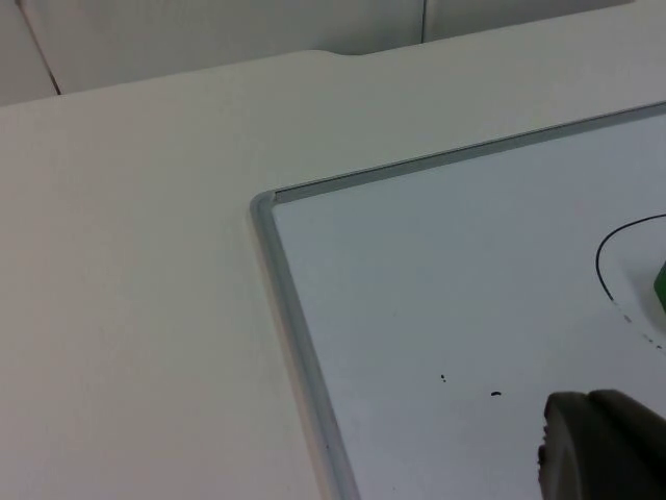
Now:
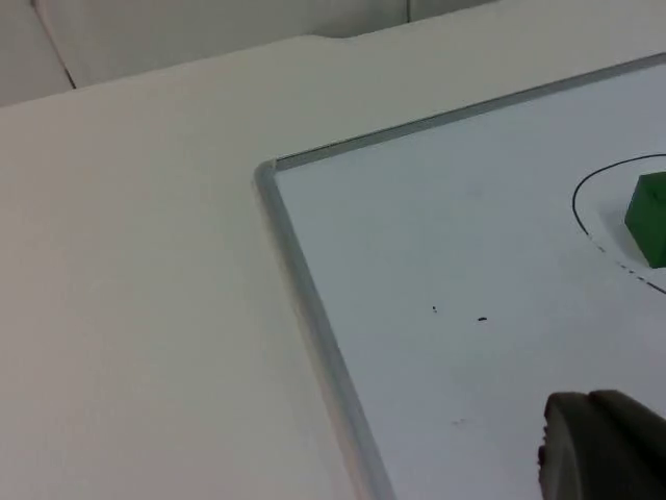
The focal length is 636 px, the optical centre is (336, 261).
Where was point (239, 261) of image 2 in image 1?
[229, 307]
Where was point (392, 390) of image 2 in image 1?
[393, 473]
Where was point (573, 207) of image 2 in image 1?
[597, 266]
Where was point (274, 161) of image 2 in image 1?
[272, 194]
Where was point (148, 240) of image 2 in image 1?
[129, 275]
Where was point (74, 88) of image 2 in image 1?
[59, 94]
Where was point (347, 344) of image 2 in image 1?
[344, 413]
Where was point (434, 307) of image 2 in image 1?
[442, 375]
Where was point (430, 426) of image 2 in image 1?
out of view
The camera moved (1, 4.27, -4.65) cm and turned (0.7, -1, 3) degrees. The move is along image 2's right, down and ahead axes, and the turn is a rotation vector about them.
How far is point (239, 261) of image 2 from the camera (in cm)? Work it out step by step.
In image 1: (229, 307)
Lens distortion: small
With the camera's turn undone = (229, 307) rotated by (-0.7, 1, -3) degrees = (243, 320)
Disparity in y = 320 - 261 = 59 px
Pixels from centre = 320 - 261 = 59 px
Depth = (focal length · move down - pixels from centre · move ahead) / disparity = (636 · 4.27 - 59 · (-4.65)) / 59 = (2715.72 - (-274.35)) / 59 = 2990.07 / 59 = 50.7 cm
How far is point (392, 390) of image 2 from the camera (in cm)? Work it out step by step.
In image 1: (393, 473)
Lens distortion: small
With the camera's turn undone = (393, 473) rotated by (-0.7, 1, -3) degrees = (416, 478)
Disparity in y = 478 - 390 = 88 px
Pixels from centre = 478 - 261 = 217 px
Depth = (focal length · move down - pixels from centre · move ahead) / disparity = (636 · 4.27 - 217 · (-4.65)) / 88 = (2715.72 - (-1009.05)) / 88 = 3724.77 / 88 = 42.3 cm
